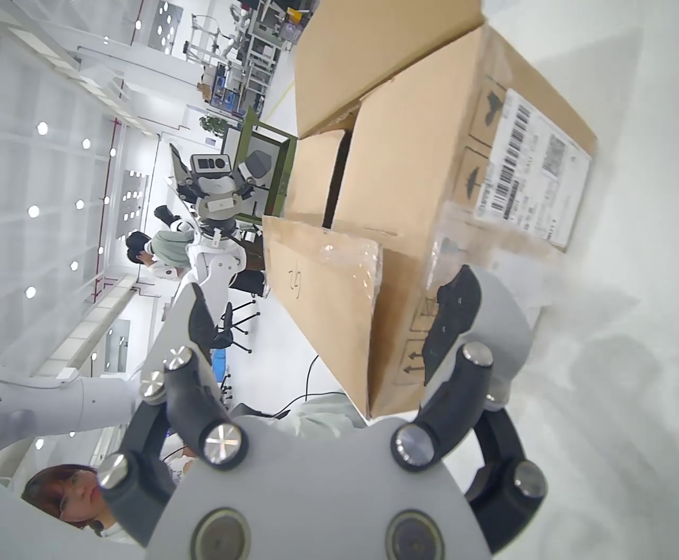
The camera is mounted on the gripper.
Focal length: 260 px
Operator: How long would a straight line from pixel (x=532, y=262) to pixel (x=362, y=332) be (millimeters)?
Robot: ~139 millimeters
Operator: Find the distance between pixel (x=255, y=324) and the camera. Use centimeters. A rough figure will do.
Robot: ~332 centimeters
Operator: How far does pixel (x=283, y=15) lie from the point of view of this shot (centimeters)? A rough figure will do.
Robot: ~343 centimeters
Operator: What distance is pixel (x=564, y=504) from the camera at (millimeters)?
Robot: ~171 millimeters
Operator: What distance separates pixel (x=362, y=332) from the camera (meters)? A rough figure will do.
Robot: ~0.16 meters
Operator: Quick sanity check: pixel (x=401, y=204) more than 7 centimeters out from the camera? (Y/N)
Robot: Y
